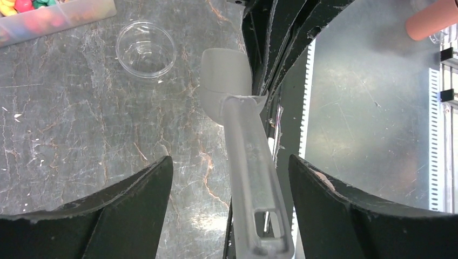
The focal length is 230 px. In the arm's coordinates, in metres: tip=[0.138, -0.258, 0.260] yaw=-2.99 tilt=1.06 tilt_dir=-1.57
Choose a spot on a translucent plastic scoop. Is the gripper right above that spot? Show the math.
Translucent plastic scoop: pixel (233, 108)
Going straight down, the gripper lands at: (229, 159)
Error right in the picture ≈ 0.002 m
Error up in the picture ≈ 0.033 m
Picture right, in the arm's axes = (cos(yaw), sin(yaw)) = (cos(-2.99), sin(-2.99)) = (-0.989, -0.151)
Picture up, in the arm's axes = (-sin(yaw), cos(yaw)) = (0.151, -0.989)
Move = error right * picture right + error up * picture up = 0.002 * (-0.989, -0.151) + 0.033 * (0.151, -0.989) = (0.003, -0.033) m
Target = tip + move = (0.138, -0.258) + (0.003, -0.033) = (0.141, -0.291) m
Length of the move = sqrt(0.003^2 + (-0.033)^2) = 0.033 m
Lined up (within 0.02 m)? 0.033 >= 0.02, so no
